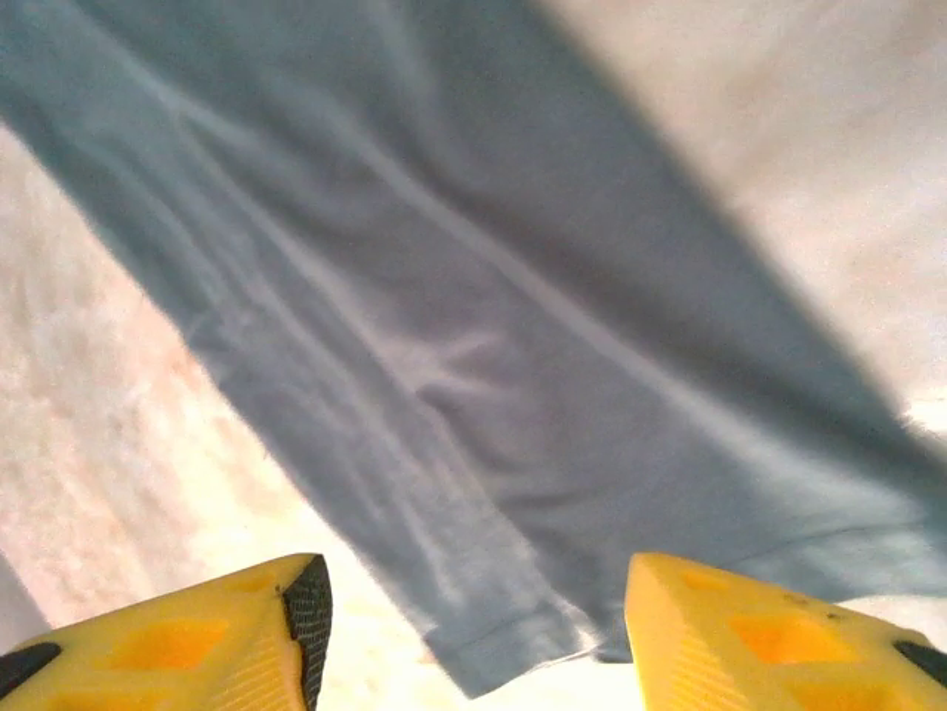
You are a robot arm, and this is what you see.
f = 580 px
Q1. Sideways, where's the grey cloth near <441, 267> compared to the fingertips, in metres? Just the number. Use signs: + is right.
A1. -0.011

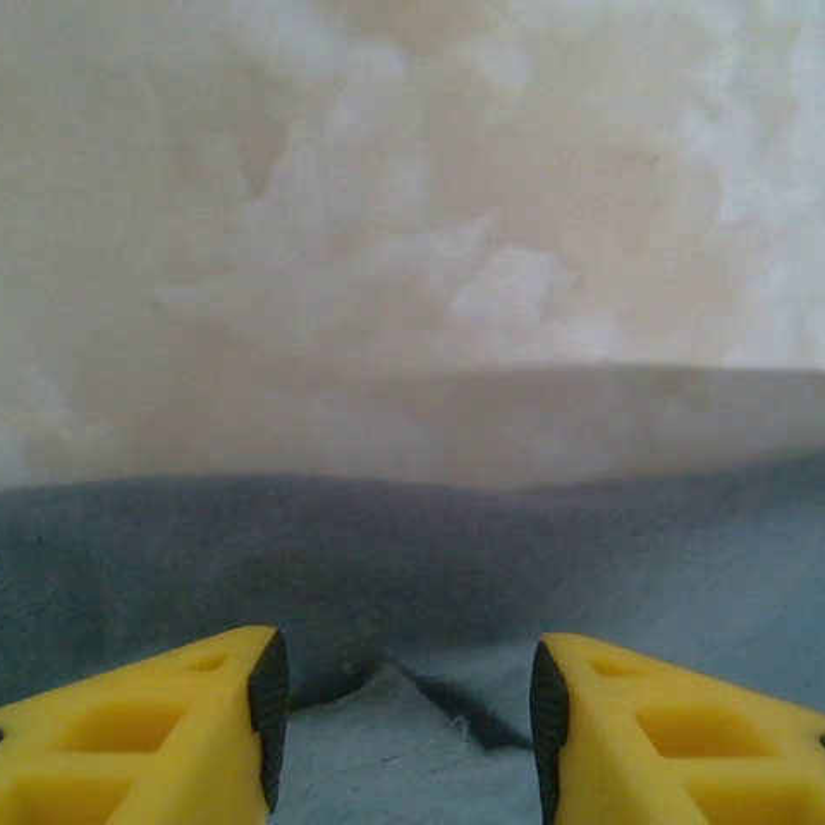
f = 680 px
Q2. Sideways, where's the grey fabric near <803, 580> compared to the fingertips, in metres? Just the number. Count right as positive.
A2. 0.083

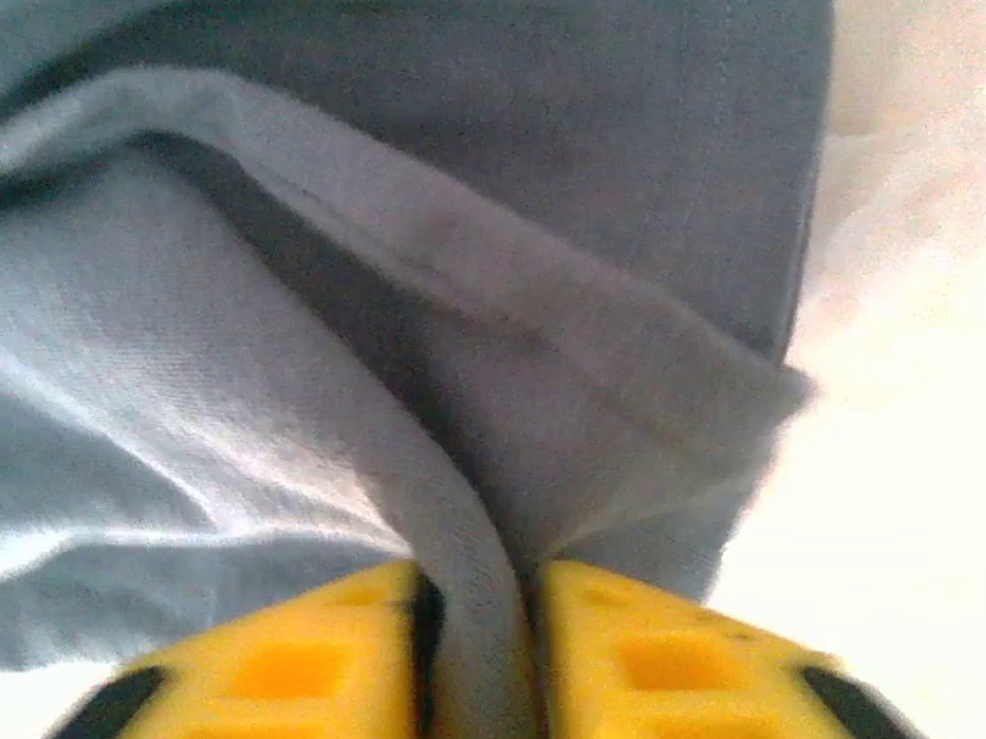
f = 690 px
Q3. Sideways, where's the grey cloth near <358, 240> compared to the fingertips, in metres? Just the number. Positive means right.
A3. -0.021

